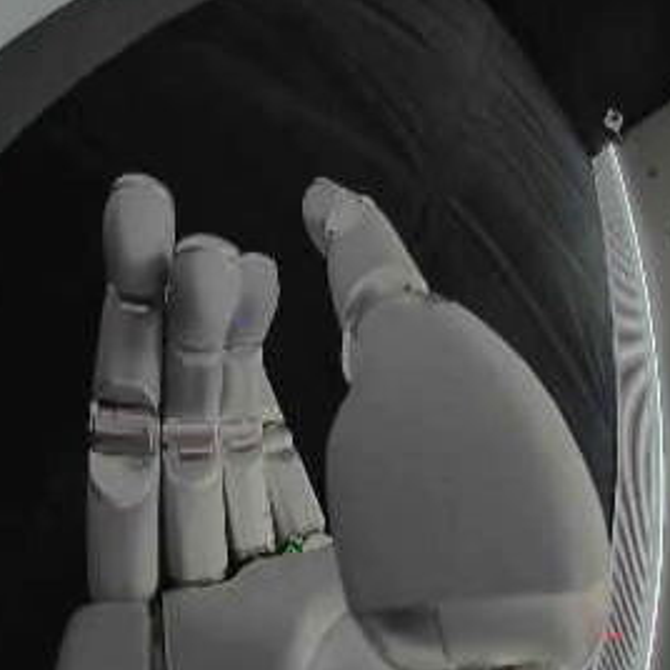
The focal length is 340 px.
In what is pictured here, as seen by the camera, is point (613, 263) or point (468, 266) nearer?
point (468, 266)

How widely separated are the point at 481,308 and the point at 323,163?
2.072ft

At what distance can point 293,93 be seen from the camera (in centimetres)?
84.1

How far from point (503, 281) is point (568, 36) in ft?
7.368

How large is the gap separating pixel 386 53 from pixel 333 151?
53.8cm

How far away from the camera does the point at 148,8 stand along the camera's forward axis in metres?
0.198

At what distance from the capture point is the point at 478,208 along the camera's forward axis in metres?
1.185

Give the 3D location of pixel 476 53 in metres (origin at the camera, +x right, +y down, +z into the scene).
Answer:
(0.774, -1.247, 1.539)

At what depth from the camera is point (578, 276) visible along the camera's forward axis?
5.359ft

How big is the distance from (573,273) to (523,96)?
3.171 feet

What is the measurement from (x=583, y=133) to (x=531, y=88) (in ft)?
3.636

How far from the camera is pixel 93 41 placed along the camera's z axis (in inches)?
6.73

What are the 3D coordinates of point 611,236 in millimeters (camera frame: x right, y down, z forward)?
(2129, -634, 2070)

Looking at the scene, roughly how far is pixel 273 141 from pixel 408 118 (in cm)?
55.1

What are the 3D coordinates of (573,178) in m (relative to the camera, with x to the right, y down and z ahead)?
(1.683, -0.901, 1.961)

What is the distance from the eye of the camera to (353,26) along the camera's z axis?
1.051 m

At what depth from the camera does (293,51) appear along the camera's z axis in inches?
34.54

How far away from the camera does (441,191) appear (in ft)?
3.555

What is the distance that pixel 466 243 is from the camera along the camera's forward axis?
1098 millimetres

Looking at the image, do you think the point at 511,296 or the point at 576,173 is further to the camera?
the point at 576,173
